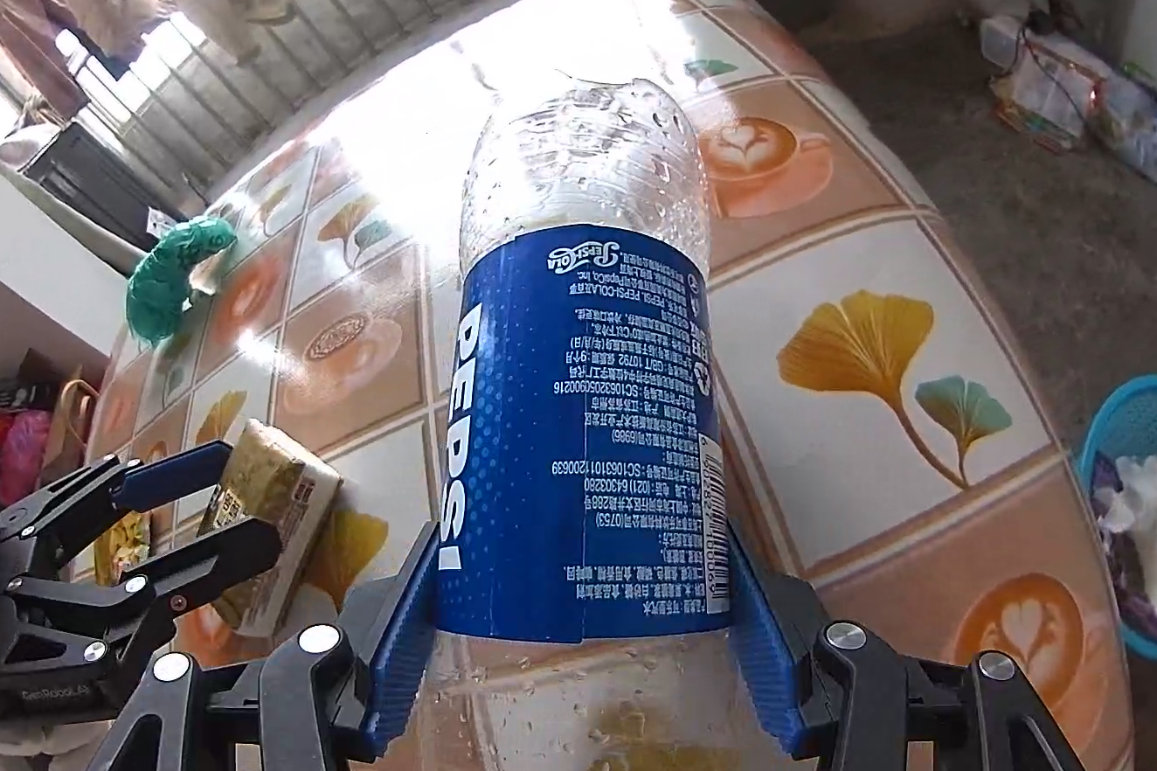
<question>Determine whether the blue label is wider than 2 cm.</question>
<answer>Yes.</answer>
